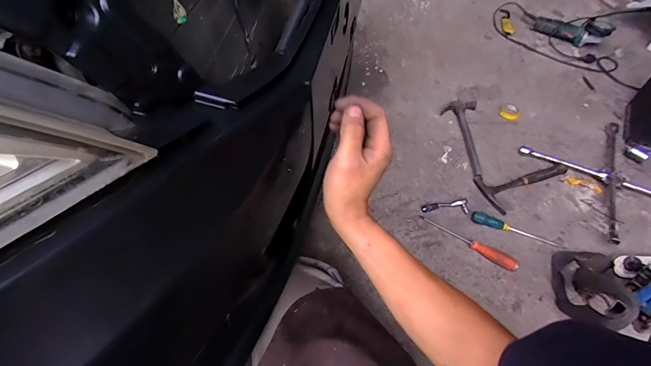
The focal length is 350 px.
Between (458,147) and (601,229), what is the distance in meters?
0.434

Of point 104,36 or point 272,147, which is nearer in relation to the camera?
point 104,36

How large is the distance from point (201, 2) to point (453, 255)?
2.580 ft

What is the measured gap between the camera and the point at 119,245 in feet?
1.314

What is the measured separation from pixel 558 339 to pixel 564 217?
0.781 metres

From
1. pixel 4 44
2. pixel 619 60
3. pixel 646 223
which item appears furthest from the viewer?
pixel 619 60

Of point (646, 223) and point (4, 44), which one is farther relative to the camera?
point (646, 223)

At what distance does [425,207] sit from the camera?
97.8cm

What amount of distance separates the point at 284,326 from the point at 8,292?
13.04 inches

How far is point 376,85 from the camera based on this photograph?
129.7cm

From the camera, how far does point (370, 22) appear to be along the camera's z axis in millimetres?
1526

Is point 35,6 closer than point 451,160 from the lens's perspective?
Yes

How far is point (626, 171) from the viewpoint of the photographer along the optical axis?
1060 mm

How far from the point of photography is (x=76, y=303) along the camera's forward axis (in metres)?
0.376

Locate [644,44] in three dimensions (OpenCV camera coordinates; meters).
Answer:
(1.220, -0.531, 1.341)

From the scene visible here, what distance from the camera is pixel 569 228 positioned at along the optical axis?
0.955 metres

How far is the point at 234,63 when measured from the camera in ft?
2.073

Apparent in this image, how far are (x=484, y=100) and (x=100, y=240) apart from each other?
1.232m

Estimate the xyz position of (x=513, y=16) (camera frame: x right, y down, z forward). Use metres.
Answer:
(0.797, -0.703, 1.484)

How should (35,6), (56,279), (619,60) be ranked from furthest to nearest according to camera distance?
(619,60) → (56,279) → (35,6)

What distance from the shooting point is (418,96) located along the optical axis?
1.262 m

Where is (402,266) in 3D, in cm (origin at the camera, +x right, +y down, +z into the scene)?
(8.3, 9.0, 37.9)

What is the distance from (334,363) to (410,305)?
0.166 metres
